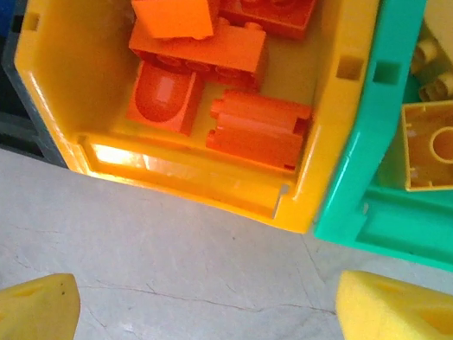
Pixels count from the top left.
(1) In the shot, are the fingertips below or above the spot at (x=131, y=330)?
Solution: above
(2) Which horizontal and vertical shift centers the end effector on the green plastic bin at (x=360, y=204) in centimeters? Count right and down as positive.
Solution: [5.6, -0.5]
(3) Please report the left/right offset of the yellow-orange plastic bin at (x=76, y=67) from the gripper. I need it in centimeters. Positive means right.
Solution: -5.5
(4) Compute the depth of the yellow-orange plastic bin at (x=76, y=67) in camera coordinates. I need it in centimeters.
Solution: 14.5
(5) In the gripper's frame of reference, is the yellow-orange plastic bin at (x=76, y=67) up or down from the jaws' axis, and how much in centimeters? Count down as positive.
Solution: -4.5
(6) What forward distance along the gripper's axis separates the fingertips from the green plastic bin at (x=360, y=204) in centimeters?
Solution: 3.5
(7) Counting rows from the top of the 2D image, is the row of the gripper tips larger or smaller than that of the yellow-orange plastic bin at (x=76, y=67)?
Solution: larger
